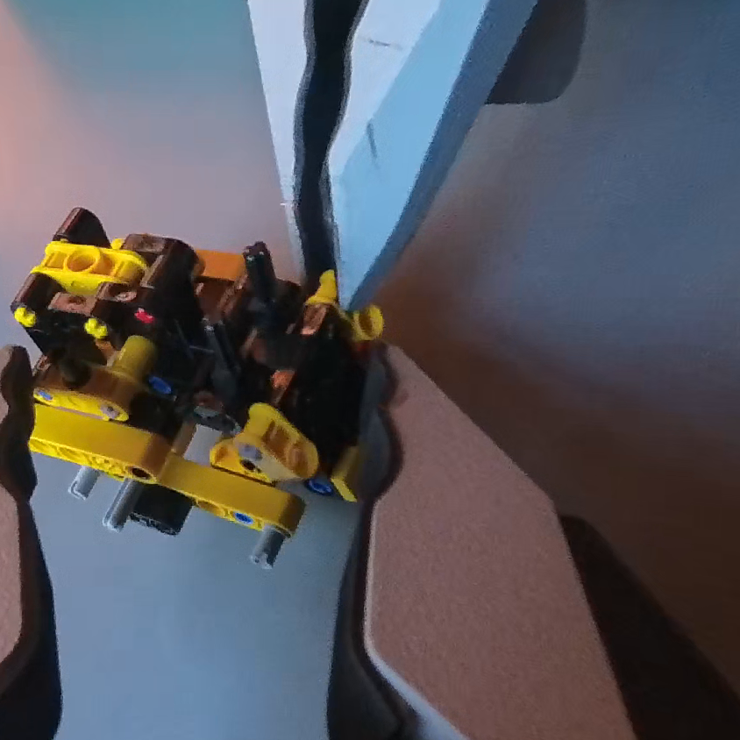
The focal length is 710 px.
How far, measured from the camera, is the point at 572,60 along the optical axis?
159mm

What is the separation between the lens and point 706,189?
18.4 centimetres

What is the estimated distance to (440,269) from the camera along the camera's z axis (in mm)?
191

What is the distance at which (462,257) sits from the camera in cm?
19.1

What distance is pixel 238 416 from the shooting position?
12.6 cm

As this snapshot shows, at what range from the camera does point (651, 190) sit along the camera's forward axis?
0.187m
